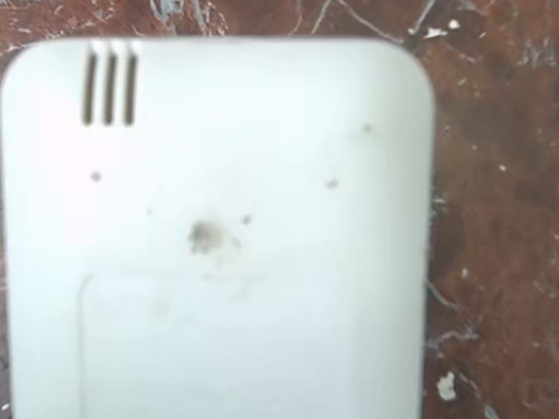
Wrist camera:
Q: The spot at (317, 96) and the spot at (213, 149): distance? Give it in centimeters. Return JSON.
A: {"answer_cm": 1.3}
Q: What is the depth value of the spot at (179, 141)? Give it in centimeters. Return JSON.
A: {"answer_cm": 6.4}
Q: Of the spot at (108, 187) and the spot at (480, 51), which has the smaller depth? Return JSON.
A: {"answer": "spot at (108, 187)"}
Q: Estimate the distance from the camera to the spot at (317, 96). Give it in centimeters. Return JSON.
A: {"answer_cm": 6.5}
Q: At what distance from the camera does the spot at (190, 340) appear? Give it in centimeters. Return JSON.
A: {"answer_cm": 6.9}
